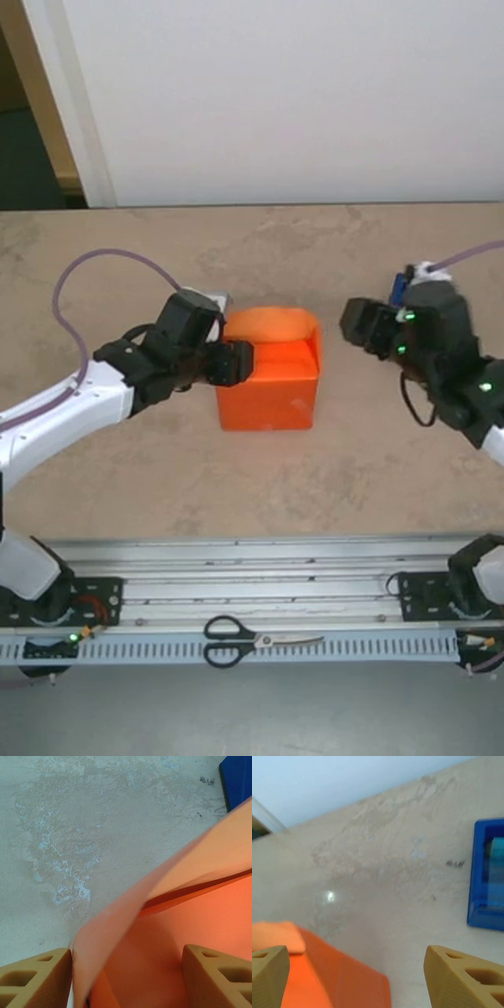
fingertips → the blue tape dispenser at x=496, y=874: 25.4 centimeters
